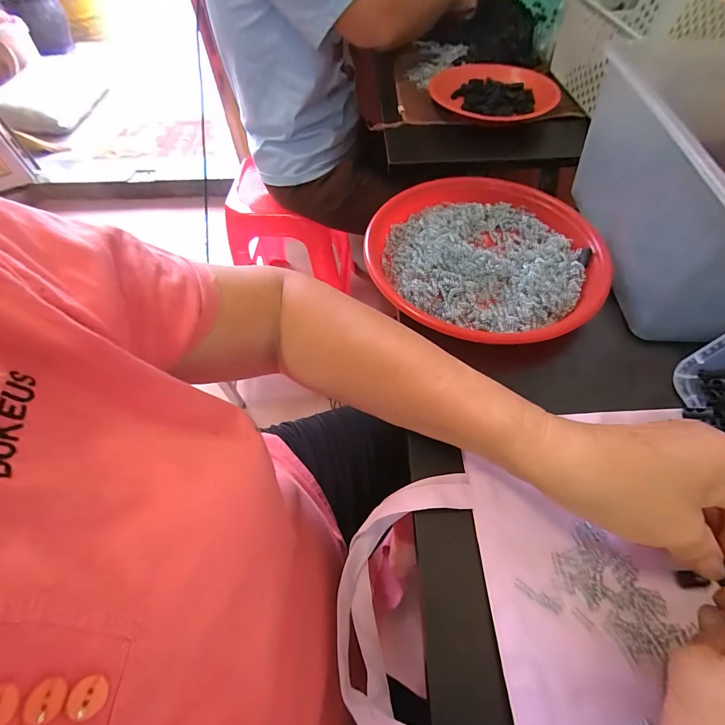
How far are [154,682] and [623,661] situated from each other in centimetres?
24.6

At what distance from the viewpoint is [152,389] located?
0.181 m

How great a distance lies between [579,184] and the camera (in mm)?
449

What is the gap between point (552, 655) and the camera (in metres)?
0.212

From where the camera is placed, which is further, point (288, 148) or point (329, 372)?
point (288, 148)

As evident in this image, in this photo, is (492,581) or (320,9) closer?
(492,581)

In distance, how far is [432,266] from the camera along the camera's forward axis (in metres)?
0.380

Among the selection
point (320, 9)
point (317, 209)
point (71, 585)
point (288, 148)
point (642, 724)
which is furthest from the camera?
point (317, 209)

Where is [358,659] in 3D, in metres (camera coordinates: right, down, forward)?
(-0.003, 0.195, 0.239)

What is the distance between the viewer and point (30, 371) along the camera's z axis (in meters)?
0.150

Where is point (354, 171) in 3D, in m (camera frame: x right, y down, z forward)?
(-0.018, -0.440, 0.837)

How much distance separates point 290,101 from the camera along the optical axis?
72.4 centimetres

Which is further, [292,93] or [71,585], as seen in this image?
[292,93]

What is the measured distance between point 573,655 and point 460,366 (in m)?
0.180

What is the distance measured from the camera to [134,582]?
151 mm

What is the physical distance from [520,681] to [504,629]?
2.4 cm

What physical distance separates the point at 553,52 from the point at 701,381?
2.336 ft

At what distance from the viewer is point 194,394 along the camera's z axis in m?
0.206

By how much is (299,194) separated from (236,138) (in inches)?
40.09

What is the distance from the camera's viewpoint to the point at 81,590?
0.450ft

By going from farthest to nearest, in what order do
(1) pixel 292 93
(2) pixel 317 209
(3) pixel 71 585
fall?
(2) pixel 317 209, (1) pixel 292 93, (3) pixel 71 585

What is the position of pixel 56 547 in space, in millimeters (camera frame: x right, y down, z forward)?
(-114, 69, 136)

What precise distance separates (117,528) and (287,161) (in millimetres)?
841
